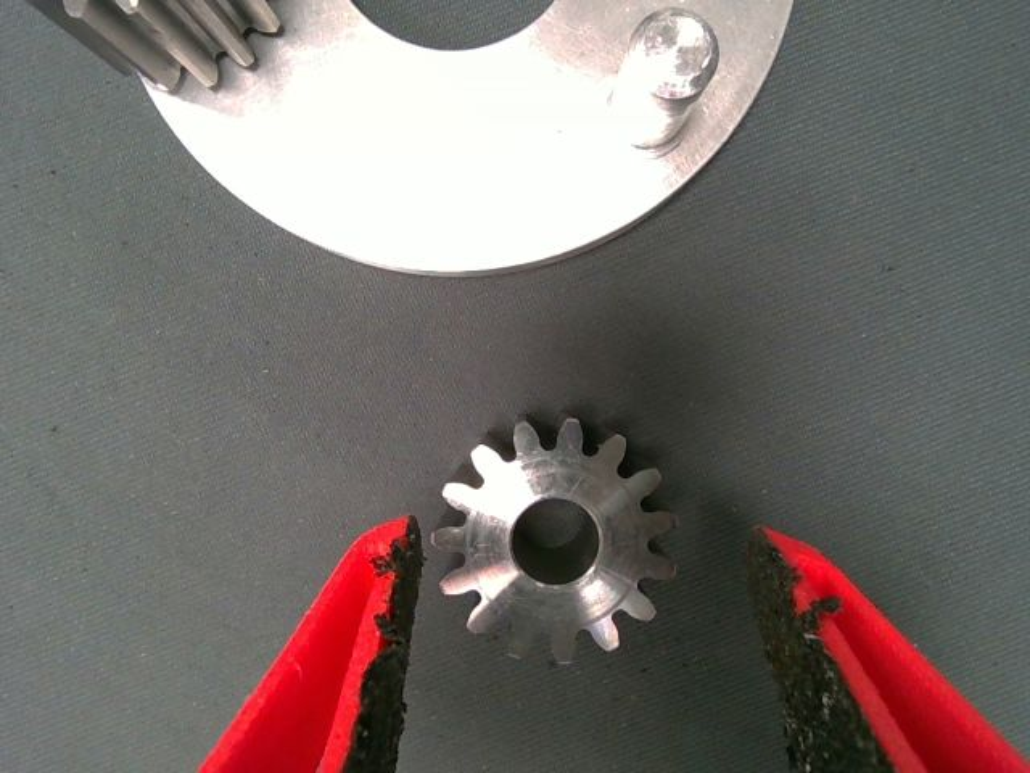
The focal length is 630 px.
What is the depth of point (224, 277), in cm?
12.9
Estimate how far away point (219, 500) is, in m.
0.130
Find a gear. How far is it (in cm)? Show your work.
Position in the image: (538, 604)
Edges: (433, 541), (649, 541)
Apparent span = 649 - 433 = 216 px
Real span ~ 3.7 cm
Distance from the camera = focal length * real span / apparent span = 630 * 3.7 / 216 = 10.8 cm
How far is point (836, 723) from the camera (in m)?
0.067
